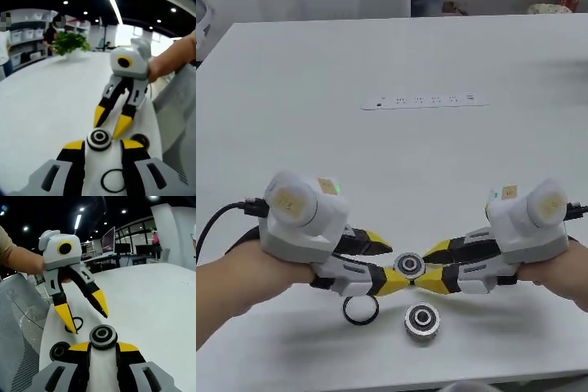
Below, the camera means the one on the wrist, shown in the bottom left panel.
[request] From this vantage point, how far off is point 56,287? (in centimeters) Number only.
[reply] 13.2
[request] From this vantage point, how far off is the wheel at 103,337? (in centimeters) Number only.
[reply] 11.2
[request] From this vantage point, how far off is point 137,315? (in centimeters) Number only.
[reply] 16.4
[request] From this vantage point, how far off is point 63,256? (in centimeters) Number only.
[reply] 13.8
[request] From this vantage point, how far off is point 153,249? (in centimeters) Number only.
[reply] 162.0
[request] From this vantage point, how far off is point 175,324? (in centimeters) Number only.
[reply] 10.8
